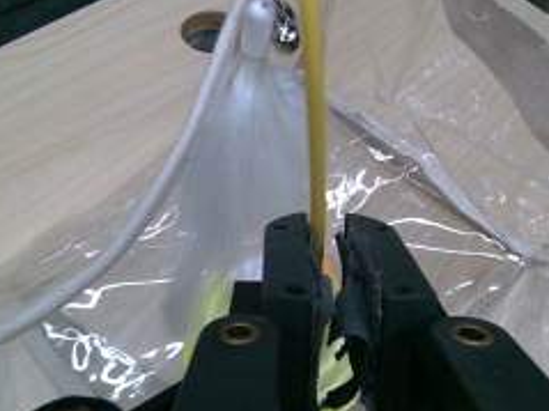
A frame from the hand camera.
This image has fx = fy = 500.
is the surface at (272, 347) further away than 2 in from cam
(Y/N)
Y
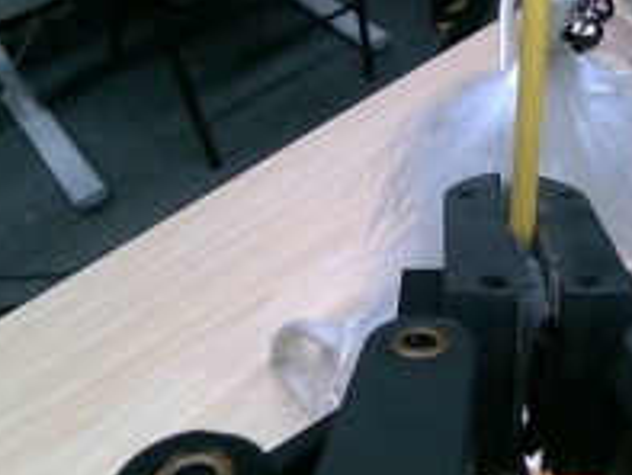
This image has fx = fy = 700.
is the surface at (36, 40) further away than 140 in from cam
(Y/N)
N
